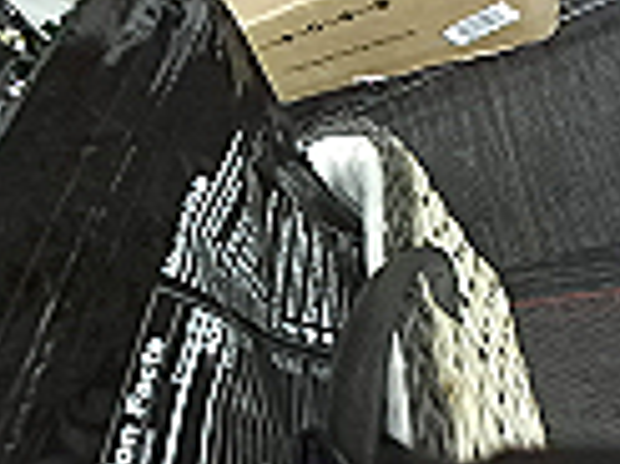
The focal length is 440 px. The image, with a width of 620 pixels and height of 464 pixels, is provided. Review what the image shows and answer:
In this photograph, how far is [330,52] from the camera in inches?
16.91

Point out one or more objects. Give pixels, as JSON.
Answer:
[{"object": "matching handle", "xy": [380, 350]}]

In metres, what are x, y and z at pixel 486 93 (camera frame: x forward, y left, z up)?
(0.623, -0.235, 0.187)

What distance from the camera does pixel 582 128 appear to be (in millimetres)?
553

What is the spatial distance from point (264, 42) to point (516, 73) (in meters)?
0.363

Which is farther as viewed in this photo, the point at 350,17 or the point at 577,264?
the point at 577,264

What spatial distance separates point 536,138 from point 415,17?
0.289m

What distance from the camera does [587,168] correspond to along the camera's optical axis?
54.3cm

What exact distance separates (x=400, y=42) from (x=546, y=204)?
28.7 cm

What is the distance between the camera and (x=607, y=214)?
524 millimetres

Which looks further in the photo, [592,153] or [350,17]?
[592,153]

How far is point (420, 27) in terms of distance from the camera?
0.384 m

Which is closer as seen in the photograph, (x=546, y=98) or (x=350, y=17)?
(x=350, y=17)

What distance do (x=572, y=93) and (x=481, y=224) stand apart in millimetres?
184

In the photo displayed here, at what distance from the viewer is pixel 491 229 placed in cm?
58.9

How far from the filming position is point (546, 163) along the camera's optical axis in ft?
1.860

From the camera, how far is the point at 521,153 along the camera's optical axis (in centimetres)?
58.4

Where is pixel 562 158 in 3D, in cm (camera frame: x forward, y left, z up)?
(55.9, -29.6, 8.7)
